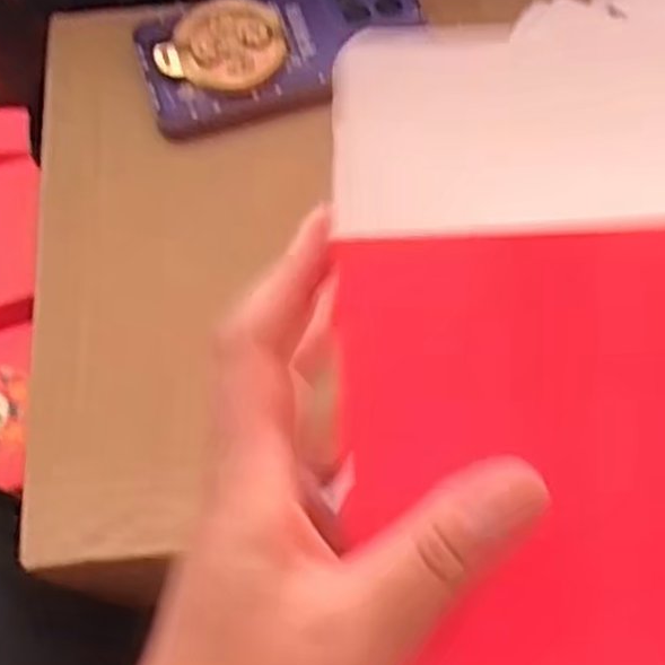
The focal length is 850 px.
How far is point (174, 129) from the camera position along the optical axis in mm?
448

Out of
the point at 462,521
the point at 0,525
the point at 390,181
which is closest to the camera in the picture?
the point at 462,521

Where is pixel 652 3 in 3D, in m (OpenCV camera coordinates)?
(0.176, -0.180, 0.465)

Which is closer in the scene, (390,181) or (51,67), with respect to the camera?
(390,181)

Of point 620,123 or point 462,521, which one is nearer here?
point 462,521

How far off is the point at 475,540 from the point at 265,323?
0.075 metres

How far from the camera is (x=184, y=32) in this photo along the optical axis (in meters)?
0.458

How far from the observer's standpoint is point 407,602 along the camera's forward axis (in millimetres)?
179

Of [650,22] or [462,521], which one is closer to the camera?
[462,521]

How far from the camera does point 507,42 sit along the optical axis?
1.502ft

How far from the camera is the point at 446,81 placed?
1.463 feet

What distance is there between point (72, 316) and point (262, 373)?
0.744 ft

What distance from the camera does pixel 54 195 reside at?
1.444ft

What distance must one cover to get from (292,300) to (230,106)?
0.850ft

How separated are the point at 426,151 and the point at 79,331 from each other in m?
0.190

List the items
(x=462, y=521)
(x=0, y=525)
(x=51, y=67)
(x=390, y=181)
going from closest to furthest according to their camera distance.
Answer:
1. (x=462, y=521)
2. (x=0, y=525)
3. (x=390, y=181)
4. (x=51, y=67)

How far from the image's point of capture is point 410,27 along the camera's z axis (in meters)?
0.461

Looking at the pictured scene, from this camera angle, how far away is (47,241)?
433 millimetres

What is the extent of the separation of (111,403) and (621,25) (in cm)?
33.1

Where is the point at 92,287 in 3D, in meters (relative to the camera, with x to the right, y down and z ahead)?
(-0.115, -0.021, 0.419)

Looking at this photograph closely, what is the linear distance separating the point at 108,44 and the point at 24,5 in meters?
0.067

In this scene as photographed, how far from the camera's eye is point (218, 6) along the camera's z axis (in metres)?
0.463

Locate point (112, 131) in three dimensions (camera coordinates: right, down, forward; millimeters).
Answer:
(-113, -104, 453)
